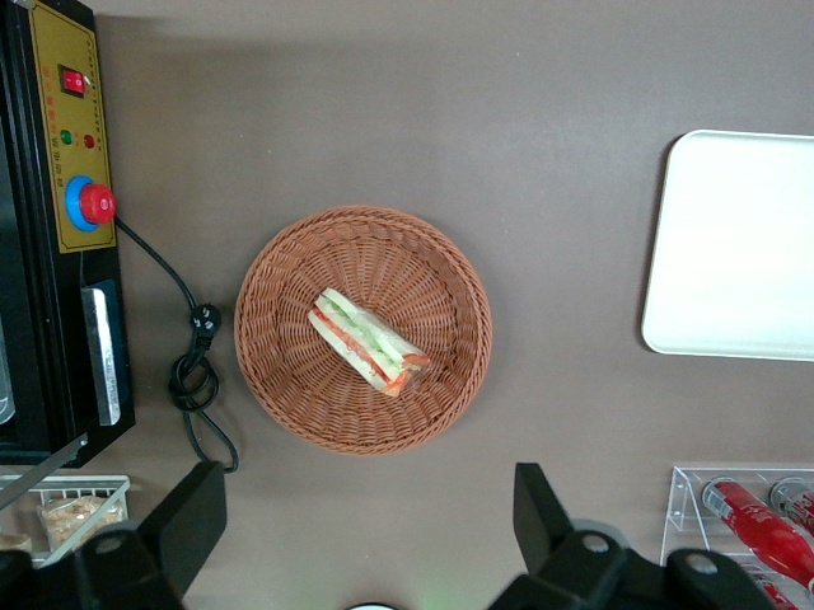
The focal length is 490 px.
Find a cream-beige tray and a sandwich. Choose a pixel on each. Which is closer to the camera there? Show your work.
Cream-beige tray: at (737, 242), depth ~ 58.9 cm
Sandwich: at (370, 343), depth ~ 51.7 cm
Compare the depths: 51.7 < 58.9
Closer: sandwich
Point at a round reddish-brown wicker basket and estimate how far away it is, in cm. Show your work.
Position in the image: (293, 370)
Edge pixels: (234, 330), (491, 330)
Size in the image = 491 - 234 = 257 px
Physical size ~ 29.0 cm
Depth = focal length * physical size / size in the image = 490 * 29.0 / 257 = 55.3 cm
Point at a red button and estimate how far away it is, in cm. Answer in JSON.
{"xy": [98, 203], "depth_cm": 50.8}
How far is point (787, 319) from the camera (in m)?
0.609
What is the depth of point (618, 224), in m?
0.587
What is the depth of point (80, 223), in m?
0.504
